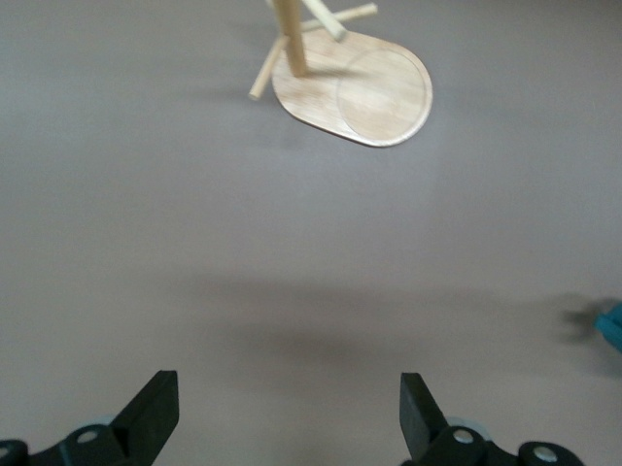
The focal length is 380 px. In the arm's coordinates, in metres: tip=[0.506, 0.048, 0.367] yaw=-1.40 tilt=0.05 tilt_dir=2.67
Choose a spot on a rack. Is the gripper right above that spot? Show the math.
Rack: pixel (374, 91)
Going straight down, the gripper lands at: (315, 247)
Error right in the image ~ 0.083 m
Error up in the image ~ 0.211 m
Image right, in the arm's axes = (cos(yaw), sin(yaw)) = (cos(-1.40), sin(-1.40)) = (0.170, -0.985)
Image up, in the arm's axes = (-sin(yaw), cos(yaw)) = (0.985, 0.170)
Move = error right * image right + error up * image up = 0.083 * (0.170, -0.985) + 0.211 * (0.985, 0.170) = (0.222, -0.046) m
Target = tip + move = (0.506, 0.048) + (0.222, -0.046) = (0.728, 0.002) m
Distance to move = sqrt(0.222**2 + (-0.046)**2) = 0.227 m
Lined up (within 0.02 m)? 0.227 >= 0.02, so no
